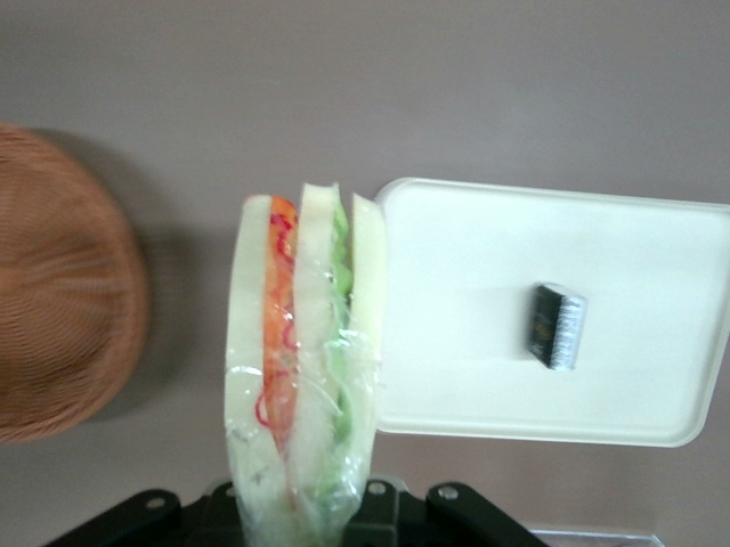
- How much distance separates the camera from the spot at x=374, y=145? (in inches)
- 16.4 inches
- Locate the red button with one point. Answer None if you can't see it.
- None
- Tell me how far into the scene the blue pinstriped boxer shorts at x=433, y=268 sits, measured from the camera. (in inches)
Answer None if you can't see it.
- None
- Can you see the tray? Reply YES or NO.
- YES
- Is there a sandwich in this image? Reply YES or NO.
- YES
- What's the distance between the spot at x=418, y=337 and the basket at x=63, y=285? (in inches)
Answer None if you can't see it.
- 13.7 inches
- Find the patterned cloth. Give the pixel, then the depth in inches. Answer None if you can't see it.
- None
- What is the depth value of the spot at x=418, y=320? (in inches)
- 17.7 inches
